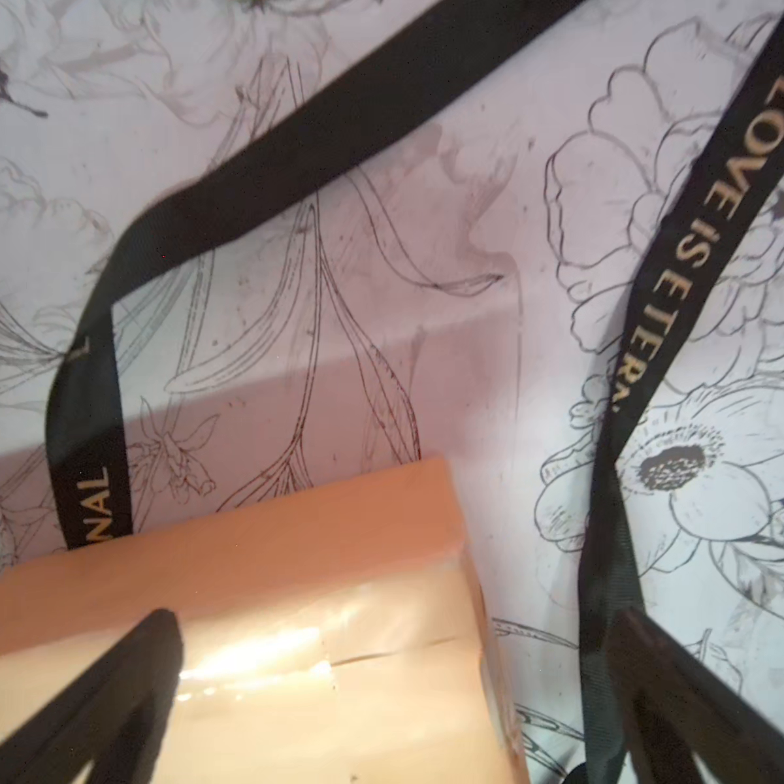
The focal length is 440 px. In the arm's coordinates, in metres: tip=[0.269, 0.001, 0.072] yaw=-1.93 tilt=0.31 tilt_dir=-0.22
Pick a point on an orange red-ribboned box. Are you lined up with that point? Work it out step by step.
Orange red-ribboned box: at (321, 592)
Going straight down, the gripper lands at: (395, 615)
Offset right in the picture ≈ -0.018 m
Offset up in the picture ≈ 0.005 m
Picture right, in the arm's axes = (cos(yaw), sin(yaw)) = (cos(-1.93), sin(-1.93)) = (-0.352, -0.936)
Picture up, in the arm's axes = (-sin(yaw), cos(yaw)) = (0.936, -0.352)
Move = offset right * picture right + offset up * picture up = -0.018 * (-0.352, -0.936) + 0.005 * (0.936, -0.352) = (0.011, 0.015) m
Target = tip + move = (0.269, 0.001) + (0.011, 0.015) = (0.280, 0.016) m
Length of the move = sqrt(0.011^2 + 0.015^2) = 0.019 m
Lined up (within 0.02 m)? 0.019 < 0.02, so yes
